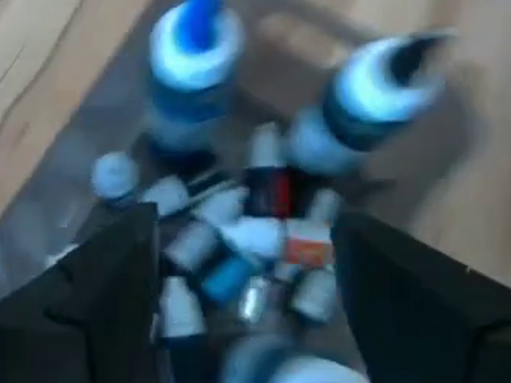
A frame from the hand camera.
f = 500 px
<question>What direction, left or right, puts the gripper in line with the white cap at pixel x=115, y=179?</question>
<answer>left</answer>
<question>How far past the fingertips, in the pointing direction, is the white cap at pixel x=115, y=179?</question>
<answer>11.1 centimeters</answer>
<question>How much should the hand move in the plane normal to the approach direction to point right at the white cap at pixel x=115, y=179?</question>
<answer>left by 5.2 centimeters, down by 3.9 centimeters</answer>
